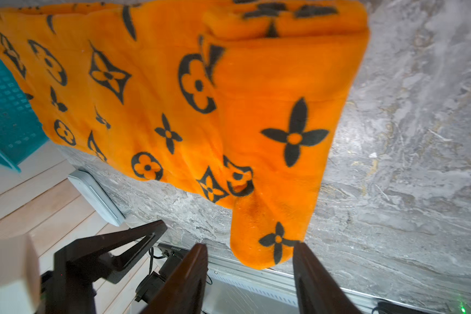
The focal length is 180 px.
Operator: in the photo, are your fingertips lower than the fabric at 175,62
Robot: yes
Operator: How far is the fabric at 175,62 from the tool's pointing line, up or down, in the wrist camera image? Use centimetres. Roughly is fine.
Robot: up: 8
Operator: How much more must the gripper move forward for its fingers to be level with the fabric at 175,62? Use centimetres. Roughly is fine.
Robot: 12
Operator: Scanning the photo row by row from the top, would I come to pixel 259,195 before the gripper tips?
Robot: yes
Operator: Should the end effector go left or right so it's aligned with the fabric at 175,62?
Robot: left
